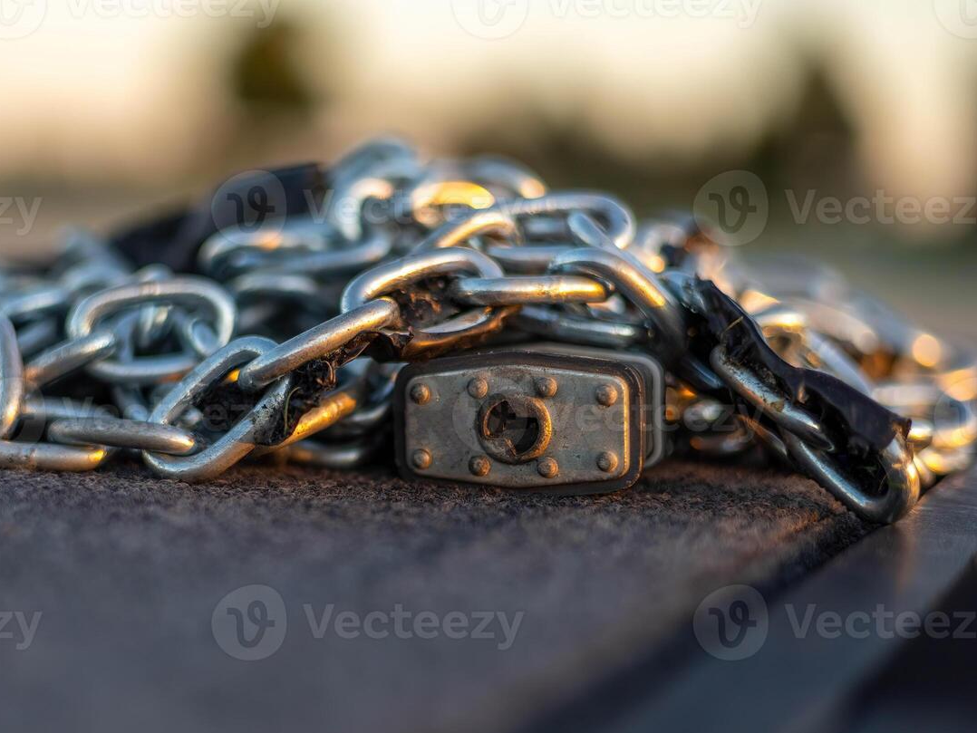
Which would the camera see as farther away: point [521, 695] or point [592, 444]?

point [592, 444]

Please report the distance between the lens and the padlock. I need it in cm. No need to be exact. Digits only.

33

What is the distance between the camera and point [768, 644]? I need it in cm. No need to be exact. Digits only.

29

